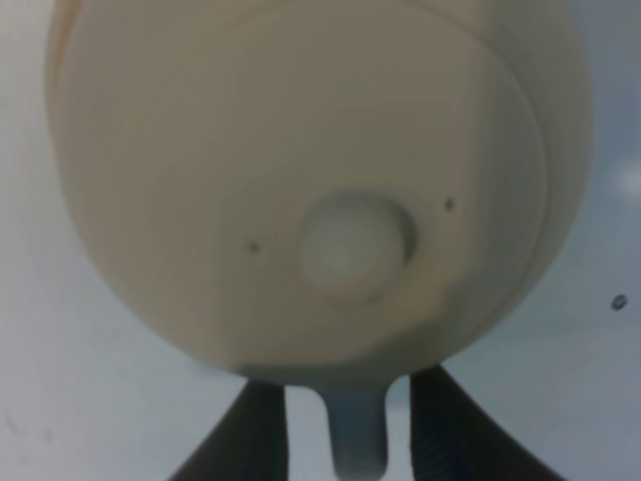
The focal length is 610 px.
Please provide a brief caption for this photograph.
Gripper beneath a round cream object
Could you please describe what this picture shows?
A slightly blurred close-up shows a round, cream-coloured object with a raised knob in its middle and a narrow projection between two dark gripper fingers, over a pale surface.
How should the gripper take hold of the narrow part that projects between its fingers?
It should centre the narrow part between its fingers and close them gently.
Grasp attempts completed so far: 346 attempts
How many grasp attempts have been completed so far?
346 attempts
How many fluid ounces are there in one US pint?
There are 16 US fluid ounces in one US pint.
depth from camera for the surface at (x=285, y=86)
About 8.6 cm
